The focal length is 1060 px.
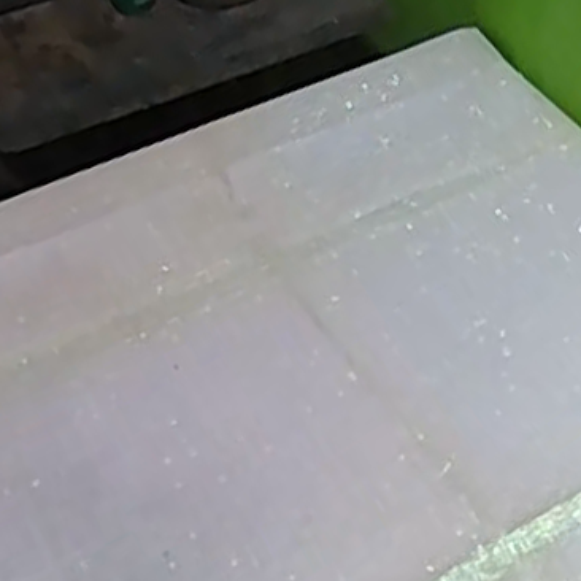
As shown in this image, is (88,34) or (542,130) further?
(88,34)

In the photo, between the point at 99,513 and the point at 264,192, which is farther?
the point at 264,192

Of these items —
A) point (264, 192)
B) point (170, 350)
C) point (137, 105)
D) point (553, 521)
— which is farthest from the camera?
point (137, 105)

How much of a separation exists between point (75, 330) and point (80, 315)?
0.042 ft

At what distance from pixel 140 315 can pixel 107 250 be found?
64mm

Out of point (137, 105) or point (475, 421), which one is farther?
point (137, 105)

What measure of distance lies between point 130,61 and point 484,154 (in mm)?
339

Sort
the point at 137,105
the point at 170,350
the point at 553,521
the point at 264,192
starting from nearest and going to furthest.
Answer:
the point at 553,521
the point at 170,350
the point at 264,192
the point at 137,105

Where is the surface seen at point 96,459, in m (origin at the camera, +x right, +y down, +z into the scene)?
(-0.123, 0.106, 0.690)

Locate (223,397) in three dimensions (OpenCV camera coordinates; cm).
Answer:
(-4.4, 7.1, 71.4)

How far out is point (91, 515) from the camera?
665mm

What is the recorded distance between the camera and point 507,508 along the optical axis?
0.649 metres

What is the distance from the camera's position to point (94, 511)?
26.26 inches

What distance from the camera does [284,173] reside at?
0.849 m

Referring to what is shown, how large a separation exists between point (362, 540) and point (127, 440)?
166 millimetres

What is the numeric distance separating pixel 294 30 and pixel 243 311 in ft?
1.175

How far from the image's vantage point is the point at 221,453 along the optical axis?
2.242 feet

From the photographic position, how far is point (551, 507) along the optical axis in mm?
649

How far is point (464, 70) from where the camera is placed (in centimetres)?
91.8

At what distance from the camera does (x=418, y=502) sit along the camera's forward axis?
2.153ft

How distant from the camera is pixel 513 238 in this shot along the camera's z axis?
77.9 cm

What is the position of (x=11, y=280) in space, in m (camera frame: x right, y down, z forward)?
(-0.203, -0.008, 0.791)

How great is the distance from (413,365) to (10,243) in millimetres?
318
